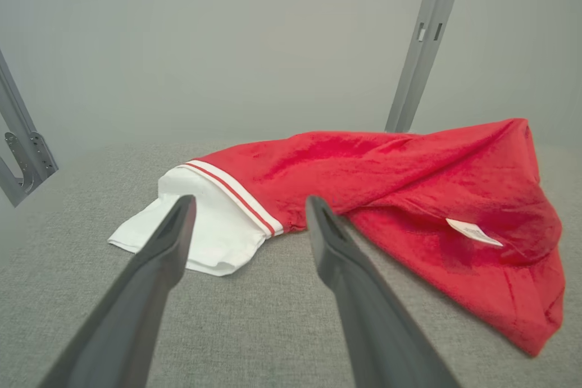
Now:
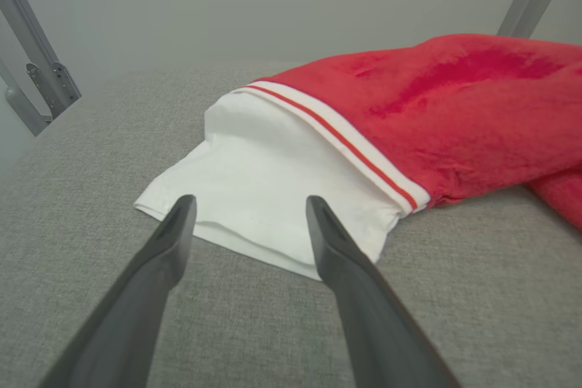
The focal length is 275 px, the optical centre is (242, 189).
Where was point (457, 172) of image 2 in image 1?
[298, 212]
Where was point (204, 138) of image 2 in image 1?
[158, 197]
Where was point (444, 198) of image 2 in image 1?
[293, 227]
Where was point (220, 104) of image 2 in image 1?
[168, 175]
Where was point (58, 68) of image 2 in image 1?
[35, 136]
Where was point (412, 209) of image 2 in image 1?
[272, 233]
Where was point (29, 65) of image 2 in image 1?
[7, 134]
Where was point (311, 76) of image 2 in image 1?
[225, 157]
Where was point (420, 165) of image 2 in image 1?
[278, 209]
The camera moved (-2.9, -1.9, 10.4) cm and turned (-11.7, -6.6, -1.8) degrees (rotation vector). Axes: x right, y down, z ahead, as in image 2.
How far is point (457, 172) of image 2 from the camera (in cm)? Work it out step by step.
Same point in image 1: (298, 212)
Lens distortion: small
With the camera's turn undone = (298, 212) rotated by (11.7, 6.6, 1.8) degrees = (332, 158)
Disparity in x = 332 − 457 = -125 px
Pixels from centre = 332 − 242 = 90 px
Depth = (focal length × move right − pixels from centre × move ahead) ÷ disparity = (275 × (-2.9) − 90 × 10.4) ÷ (-125) = (-797.5 − 936) ÷ (-125) = -1733.5 ÷ (-125) = 13.9 cm
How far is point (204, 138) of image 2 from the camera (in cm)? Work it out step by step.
Same point in image 1: (158, 197)
Lens distortion: small
With the camera's turn undone = (158, 197) rotated by (11.7, 6.6, 1.8) degrees = (191, 139)
Disparity in x = 191 − 204 = -13 px
Pixels from centre = 191 − 242 = -51 px
Depth = (focal length × move right − pixels from centre × move ahead) ÷ disparity = (275 × (-2.9) − (-51) × 10.4) ÷ (-13) = (-797.5 − (-530.4)) ÷ (-13) = -267.1 ÷ (-13) = 20.5 cm
